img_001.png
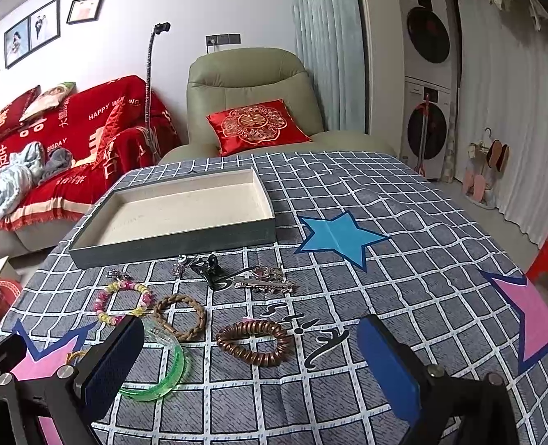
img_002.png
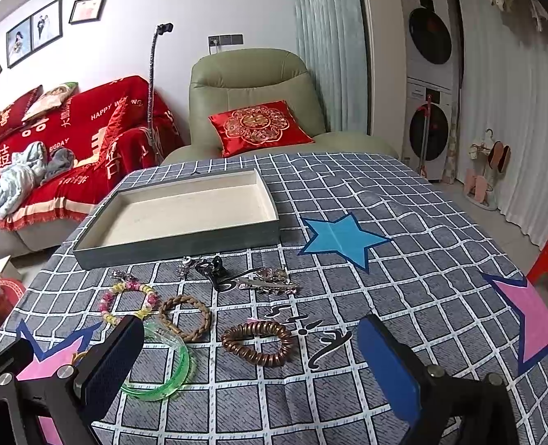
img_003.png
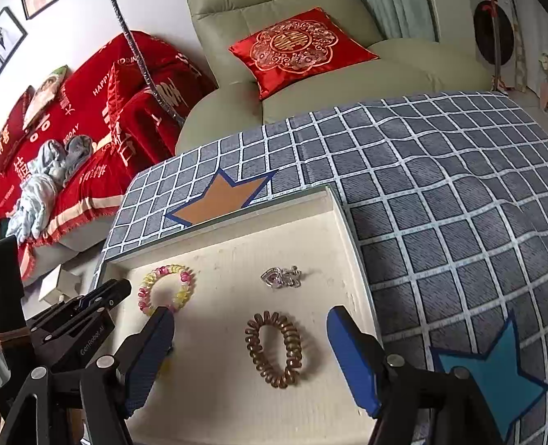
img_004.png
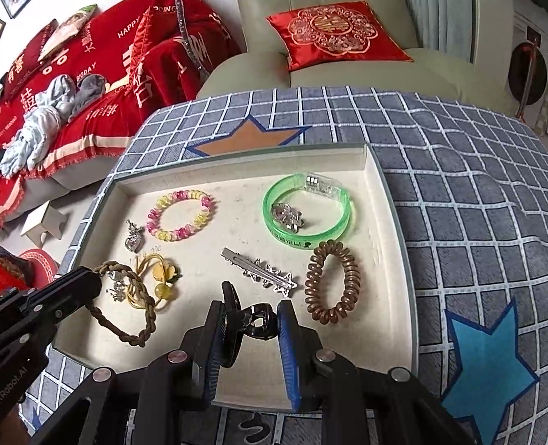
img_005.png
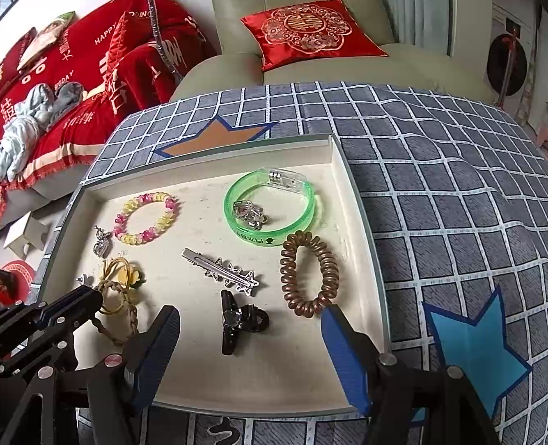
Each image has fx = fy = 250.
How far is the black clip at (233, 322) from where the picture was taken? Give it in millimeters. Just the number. 145
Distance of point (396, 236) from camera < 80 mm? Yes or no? No.
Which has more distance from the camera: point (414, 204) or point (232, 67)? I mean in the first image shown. point (232, 67)
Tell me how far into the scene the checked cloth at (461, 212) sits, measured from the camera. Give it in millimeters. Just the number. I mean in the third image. 192
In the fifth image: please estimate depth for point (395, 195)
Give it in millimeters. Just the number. 209
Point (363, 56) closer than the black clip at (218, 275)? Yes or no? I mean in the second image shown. No.
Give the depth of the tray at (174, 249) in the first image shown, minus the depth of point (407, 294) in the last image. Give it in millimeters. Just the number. 137
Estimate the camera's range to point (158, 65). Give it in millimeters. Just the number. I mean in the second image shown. 1472
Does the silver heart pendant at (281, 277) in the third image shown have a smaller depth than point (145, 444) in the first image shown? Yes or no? No.
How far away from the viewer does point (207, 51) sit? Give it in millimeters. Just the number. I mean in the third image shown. 924
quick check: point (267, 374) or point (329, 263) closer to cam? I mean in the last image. point (267, 374)
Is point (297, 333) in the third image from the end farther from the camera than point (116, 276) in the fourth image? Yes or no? No.
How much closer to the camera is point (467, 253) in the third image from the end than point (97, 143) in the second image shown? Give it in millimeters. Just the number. 1156
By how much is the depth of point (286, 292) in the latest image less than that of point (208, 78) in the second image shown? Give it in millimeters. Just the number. 1101
